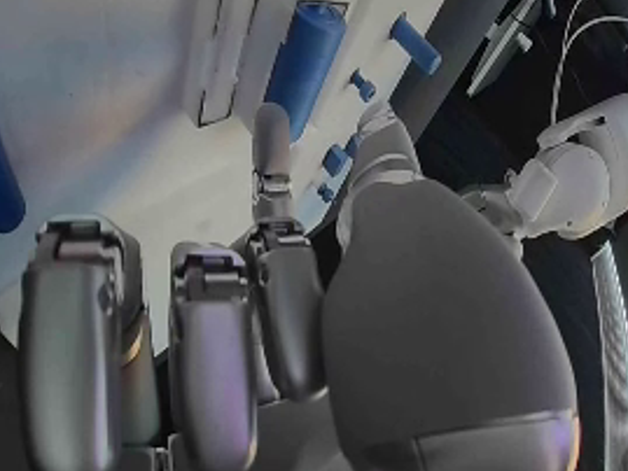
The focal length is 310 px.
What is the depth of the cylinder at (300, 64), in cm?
14.3
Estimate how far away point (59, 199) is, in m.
0.104
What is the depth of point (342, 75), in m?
0.220
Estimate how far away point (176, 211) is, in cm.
18.1
